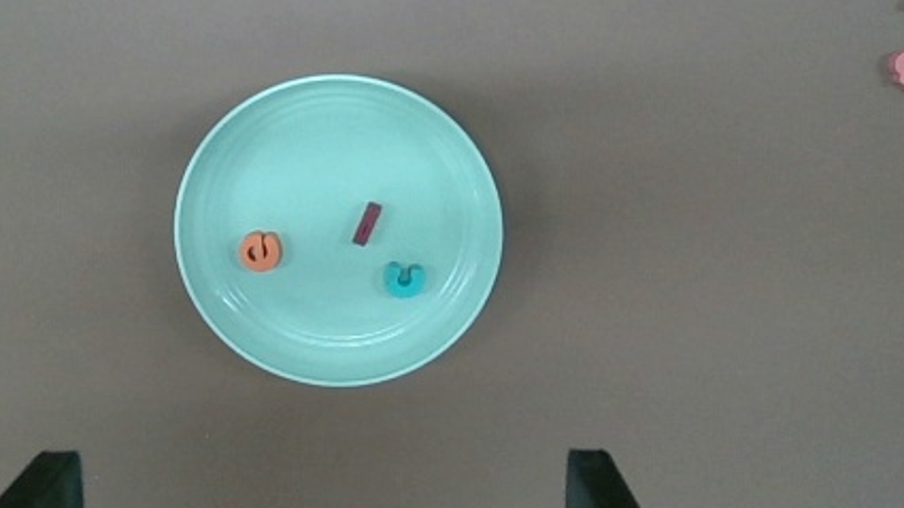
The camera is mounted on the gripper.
Work out how far the gripper fingertips are from the blue plate at (294, 164). In inches, please. No need to be exact.
roughly 14 inches

